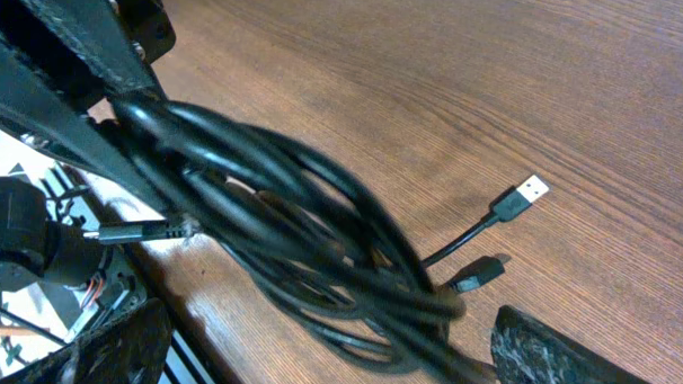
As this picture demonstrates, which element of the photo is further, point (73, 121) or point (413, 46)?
point (413, 46)

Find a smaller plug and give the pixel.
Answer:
(479, 275)

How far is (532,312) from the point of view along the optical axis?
0.29 meters

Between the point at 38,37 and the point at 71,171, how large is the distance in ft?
1.76

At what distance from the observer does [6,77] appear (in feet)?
0.28

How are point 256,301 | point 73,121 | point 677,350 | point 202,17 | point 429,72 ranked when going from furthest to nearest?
1. point 202,17
2. point 429,72
3. point 256,301
4. point 677,350
5. point 73,121

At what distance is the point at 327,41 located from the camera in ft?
1.52

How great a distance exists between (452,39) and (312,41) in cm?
17.6

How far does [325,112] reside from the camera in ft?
1.39

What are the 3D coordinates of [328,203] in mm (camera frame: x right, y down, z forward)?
(-3, 2, 82)

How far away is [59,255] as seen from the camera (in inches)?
13.92

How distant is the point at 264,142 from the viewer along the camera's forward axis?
0.08m

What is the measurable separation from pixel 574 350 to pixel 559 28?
404 mm

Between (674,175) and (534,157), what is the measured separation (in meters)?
0.10

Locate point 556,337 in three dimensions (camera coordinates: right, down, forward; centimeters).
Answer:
(4.4, 2.9, 7.5)

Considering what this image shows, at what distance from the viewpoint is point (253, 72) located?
1.589ft

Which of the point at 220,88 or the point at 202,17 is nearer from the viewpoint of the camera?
the point at 220,88

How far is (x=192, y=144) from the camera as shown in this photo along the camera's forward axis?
85 mm
